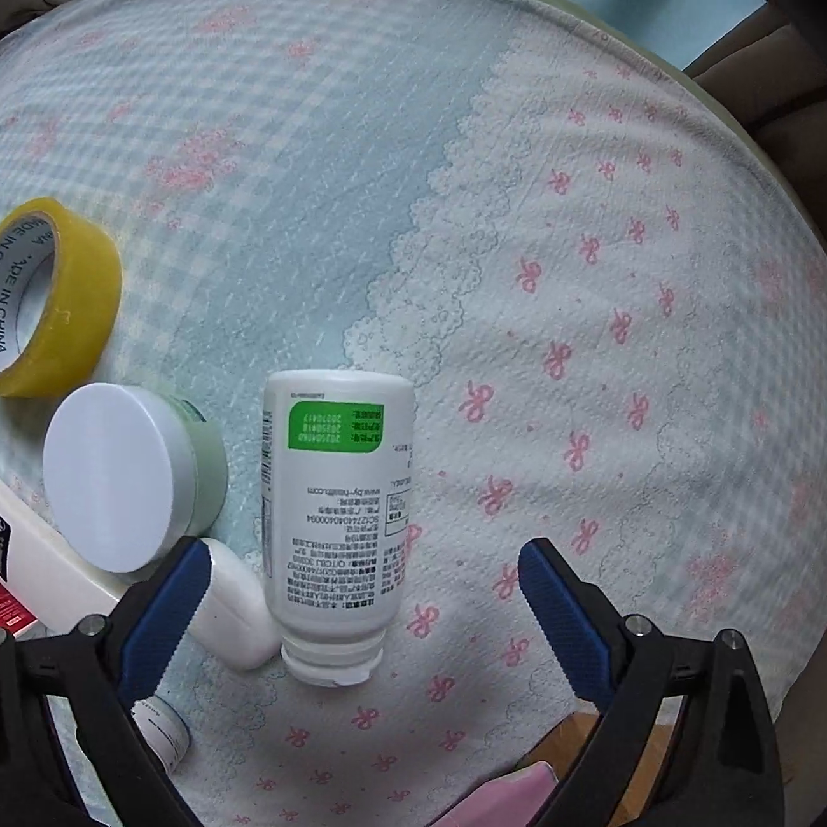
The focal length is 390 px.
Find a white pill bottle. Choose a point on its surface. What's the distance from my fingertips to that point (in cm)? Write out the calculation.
Where the fingertips would meet: pixel (366, 539), depth ≈ 12.9 cm
White pill bottle: pixel (336, 509), depth ≈ 10.7 cm
Forward = object depth - fingertip depth = 10.7 - 12.9 = -2.2 cm
Right of the fingertips ≈ -0.9 cm
Down from the fingertips ≈ -1.5 cm
Distance = √(forward² + right² + down²) = √((-2.2)² + (-0.9)² + (-1.5)²) = 2.8 cm
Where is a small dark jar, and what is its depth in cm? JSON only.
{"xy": [164, 732], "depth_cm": 13.7}
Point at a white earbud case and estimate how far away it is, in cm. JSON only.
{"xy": [234, 611], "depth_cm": 13.4}
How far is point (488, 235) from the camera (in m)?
0.14
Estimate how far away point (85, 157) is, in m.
0.14
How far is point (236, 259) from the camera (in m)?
0.15
